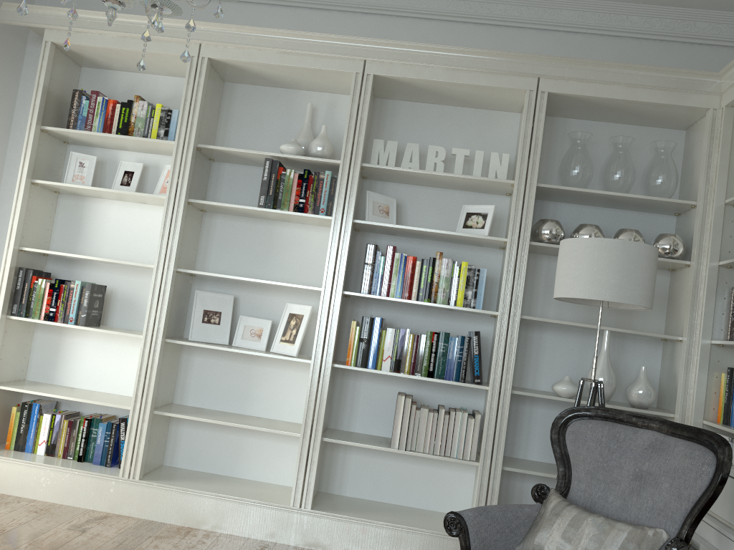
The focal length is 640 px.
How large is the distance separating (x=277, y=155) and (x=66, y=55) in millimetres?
1575

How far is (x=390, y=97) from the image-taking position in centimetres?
392

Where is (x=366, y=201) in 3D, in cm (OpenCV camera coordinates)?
(0, -42, 365)

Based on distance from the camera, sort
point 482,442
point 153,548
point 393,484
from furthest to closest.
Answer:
point 393,484, point 482,442, point 153,548

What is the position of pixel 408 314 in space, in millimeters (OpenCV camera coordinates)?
(249, 236, 3839)

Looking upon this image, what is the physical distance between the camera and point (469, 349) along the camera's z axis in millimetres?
3479

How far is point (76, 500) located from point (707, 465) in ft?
10.3

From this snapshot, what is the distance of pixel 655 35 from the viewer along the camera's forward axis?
383 cm

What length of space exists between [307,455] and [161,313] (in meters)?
1.14

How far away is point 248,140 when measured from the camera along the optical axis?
4019mm

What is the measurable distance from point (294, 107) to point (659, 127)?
7.30 ft

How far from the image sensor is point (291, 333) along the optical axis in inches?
145

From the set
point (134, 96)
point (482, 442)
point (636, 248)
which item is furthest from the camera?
point (134, 96)

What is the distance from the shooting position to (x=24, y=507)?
3.41 metres

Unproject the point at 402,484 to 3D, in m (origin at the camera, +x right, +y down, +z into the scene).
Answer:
(0.21, 1.24, 3.75)

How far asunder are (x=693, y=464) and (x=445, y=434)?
4.74ft

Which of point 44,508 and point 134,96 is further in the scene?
point 134,96

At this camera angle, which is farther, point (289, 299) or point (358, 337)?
point (289, 299)

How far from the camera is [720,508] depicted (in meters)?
2.93

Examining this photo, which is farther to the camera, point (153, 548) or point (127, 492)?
point (127, 492)

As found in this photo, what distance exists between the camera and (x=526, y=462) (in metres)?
3.60

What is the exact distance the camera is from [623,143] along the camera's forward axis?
143 inches

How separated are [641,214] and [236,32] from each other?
260 centimetres
